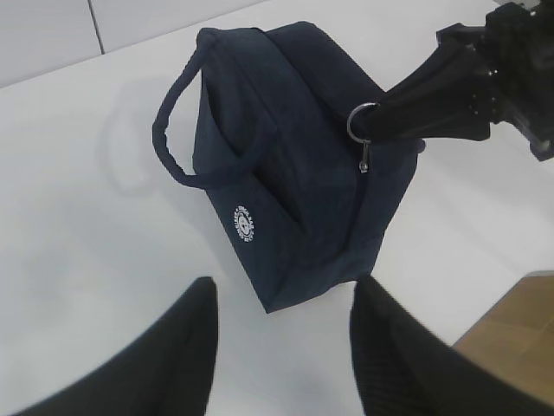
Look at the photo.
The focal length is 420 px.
Report the depth value at the round white logo at x=246, y=224. In centimeters, please. Digits only. 38.7
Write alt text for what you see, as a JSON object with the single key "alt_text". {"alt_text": "Dark navy fabric item with a strap on a pale surface, with black gripper parts at the right and bottom edges"}
How far does the camera sit from the spot at x=241, y=228, in centimeters? Digits only. 39.9
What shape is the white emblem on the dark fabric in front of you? Round, slightly oval
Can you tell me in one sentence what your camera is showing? A dark navy fabric item that looks like a bag, with a looped strap and a small white logo, lies on a pale surface while a black gripper-like arm reaches in from the right.
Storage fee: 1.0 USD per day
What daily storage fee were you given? 1.0 USD
